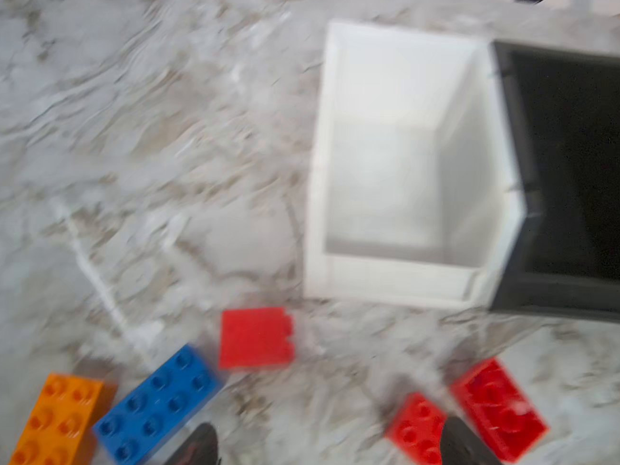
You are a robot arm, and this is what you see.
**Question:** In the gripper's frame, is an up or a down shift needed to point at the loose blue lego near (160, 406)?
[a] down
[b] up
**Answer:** [a]

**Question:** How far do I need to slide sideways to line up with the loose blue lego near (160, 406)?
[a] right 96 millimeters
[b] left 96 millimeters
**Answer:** [b]

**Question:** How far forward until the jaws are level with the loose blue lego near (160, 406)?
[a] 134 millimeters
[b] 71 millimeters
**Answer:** [b]

